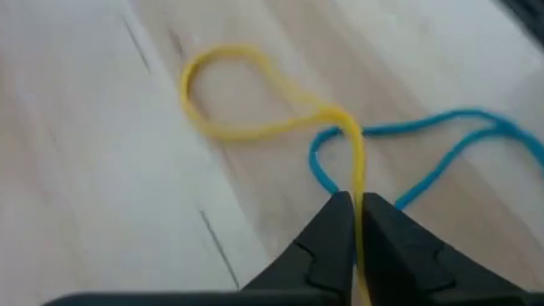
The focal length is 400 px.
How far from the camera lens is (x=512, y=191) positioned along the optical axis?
0.409ft

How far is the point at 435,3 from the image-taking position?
159mm

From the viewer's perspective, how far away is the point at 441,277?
60 mm

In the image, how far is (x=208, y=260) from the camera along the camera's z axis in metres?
0.112

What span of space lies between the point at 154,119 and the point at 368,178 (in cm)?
7.0

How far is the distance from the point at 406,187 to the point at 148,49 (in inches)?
3.88

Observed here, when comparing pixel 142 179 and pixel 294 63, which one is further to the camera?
pixel 294 63

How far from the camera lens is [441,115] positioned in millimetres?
134

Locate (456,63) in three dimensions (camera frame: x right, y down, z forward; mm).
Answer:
(72, -35, 146)

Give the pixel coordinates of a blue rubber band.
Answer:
(527, 140)

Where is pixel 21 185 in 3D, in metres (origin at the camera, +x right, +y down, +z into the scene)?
(-0.069, 0.009, 0.119)

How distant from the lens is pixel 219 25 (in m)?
0.147

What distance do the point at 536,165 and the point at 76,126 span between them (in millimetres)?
152

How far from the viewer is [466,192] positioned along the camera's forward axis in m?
0.124

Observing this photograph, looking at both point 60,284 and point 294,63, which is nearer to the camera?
point 60,284

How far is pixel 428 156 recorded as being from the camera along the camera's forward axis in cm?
12.9

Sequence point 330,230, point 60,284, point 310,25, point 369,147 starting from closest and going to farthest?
1. point 330,230
2. point 60,284
3. point 369,147
4. point 310,25

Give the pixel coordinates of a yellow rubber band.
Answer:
(246, 100)

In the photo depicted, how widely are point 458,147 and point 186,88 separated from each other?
0.309 ft
